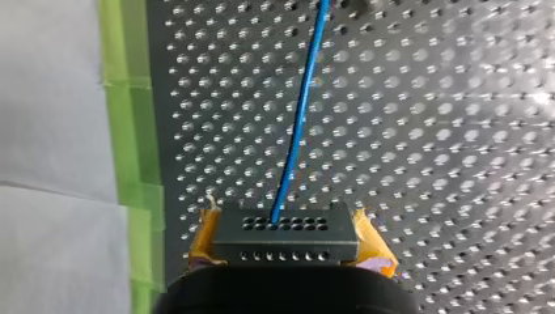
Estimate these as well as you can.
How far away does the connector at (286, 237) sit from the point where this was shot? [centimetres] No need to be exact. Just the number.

12

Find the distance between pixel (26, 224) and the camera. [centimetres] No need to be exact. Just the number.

45

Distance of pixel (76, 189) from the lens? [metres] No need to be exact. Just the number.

0.41

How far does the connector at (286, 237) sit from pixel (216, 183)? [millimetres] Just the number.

258

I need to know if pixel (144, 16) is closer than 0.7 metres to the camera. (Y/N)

Y.

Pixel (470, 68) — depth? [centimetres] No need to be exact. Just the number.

29

